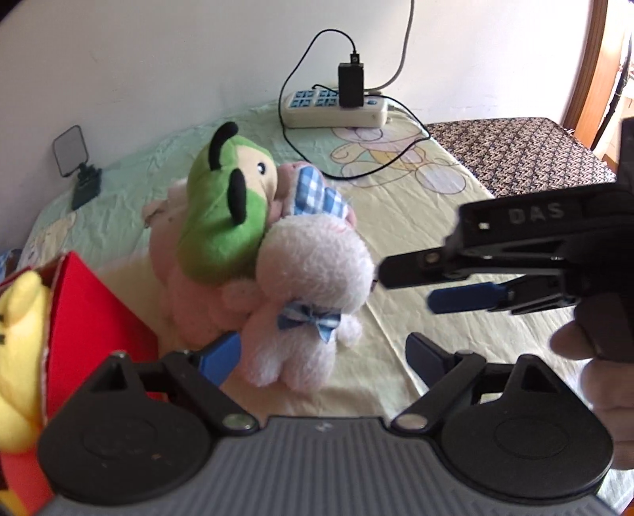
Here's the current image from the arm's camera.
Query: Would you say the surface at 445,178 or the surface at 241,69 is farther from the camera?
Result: The surface at 241,69
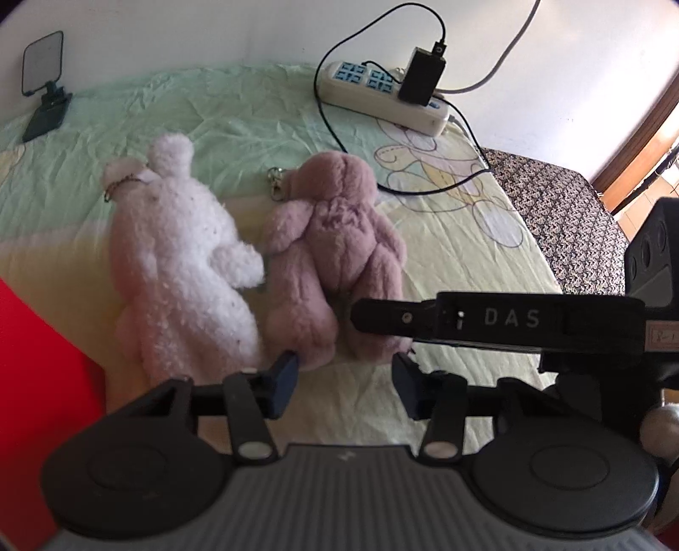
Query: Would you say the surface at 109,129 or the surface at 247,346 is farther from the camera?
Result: The surface at 109,129
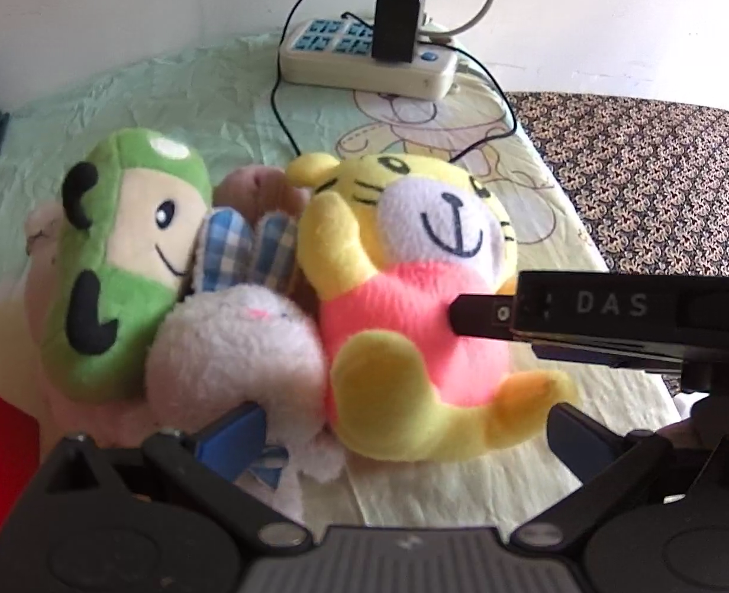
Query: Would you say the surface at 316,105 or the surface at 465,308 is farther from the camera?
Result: The surface at 316,105
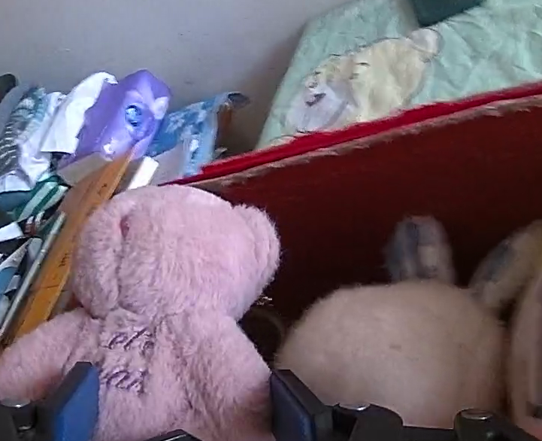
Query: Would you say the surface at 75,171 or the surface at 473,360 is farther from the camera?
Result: The surface at 75,171
